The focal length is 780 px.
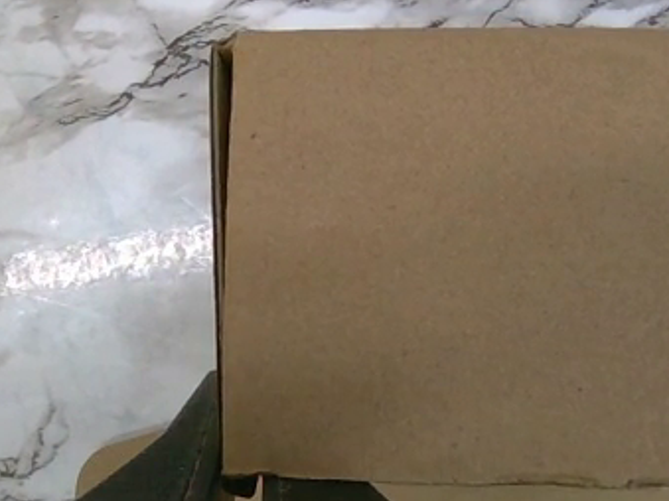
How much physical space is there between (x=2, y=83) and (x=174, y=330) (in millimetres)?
82

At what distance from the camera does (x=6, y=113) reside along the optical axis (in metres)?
0.21

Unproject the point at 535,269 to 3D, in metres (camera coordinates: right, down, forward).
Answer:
(0.026, 0.003, 0.102)

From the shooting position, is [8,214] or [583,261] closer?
[583,261]

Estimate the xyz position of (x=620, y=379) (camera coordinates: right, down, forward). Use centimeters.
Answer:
(3.6, 1.7, 10.0)

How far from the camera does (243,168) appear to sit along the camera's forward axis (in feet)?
0.34

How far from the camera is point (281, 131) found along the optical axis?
10.5 centimetres

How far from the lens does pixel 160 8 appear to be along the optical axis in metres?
0.21

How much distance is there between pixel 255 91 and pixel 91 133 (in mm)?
114

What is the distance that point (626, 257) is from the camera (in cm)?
10.3

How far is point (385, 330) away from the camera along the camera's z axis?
0.10 meters

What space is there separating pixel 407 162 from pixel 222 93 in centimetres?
2.8

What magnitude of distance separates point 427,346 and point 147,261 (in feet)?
0.40

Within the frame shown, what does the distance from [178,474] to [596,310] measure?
0.06 meters

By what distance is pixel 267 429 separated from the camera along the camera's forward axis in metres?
0.10

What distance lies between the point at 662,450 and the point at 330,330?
1.77 inches

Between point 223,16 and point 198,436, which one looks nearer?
point 198,436

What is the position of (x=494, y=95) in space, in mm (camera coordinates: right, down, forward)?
(21, -21, 107)

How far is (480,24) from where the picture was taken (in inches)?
8.23

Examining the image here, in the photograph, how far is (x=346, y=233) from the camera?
0.10m

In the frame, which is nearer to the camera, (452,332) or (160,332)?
(452,332)
